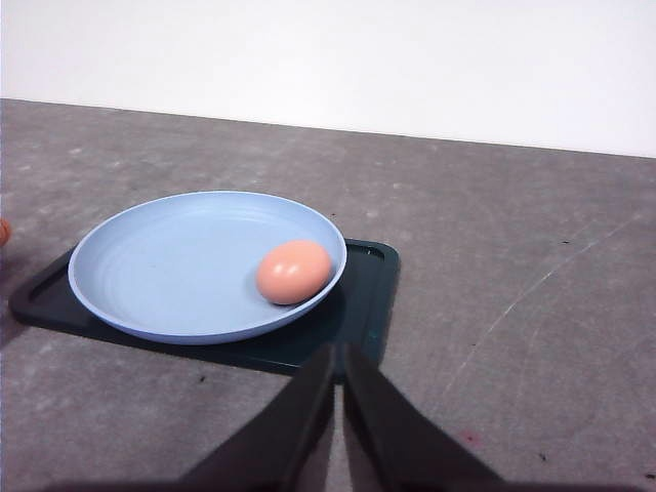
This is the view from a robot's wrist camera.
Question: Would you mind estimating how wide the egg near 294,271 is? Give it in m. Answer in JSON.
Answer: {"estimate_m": 0.051}

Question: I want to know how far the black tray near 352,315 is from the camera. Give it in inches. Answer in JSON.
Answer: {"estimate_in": 13.2}

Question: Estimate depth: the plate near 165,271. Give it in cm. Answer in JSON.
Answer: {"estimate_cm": 36.5}

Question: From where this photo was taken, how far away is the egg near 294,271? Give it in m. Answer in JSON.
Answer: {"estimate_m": 0.319}

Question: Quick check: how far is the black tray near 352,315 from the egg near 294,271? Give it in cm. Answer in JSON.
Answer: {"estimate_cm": 5.4}

